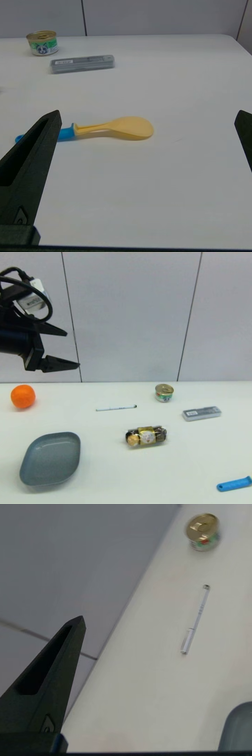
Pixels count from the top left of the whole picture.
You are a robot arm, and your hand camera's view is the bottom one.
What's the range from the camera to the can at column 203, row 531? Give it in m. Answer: 0.425
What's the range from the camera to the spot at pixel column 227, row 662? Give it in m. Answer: 0.348
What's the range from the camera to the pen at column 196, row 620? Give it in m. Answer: 0.403
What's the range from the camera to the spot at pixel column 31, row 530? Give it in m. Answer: 0.313
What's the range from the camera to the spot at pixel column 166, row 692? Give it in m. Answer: 0.383
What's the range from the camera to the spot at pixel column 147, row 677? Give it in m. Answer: 0.412
